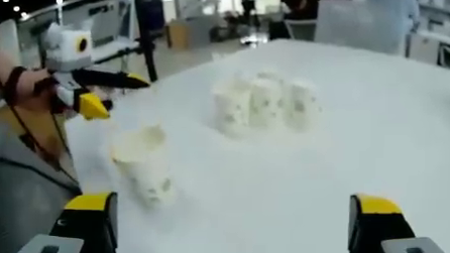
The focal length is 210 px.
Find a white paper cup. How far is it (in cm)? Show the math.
Position in the image: (232, 96)
Edge pixels: (215, 108), (248, 108)
Size in pixels = 248 - 215 = 33 px
Actual size ≈ 5.9 cm
Depth = focal length × actual size / size in pixels = 210 × 5.9 / 33 = 37.5 cm
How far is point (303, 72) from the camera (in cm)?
67.0
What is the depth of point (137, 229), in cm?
21.2
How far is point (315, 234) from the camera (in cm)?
18.9
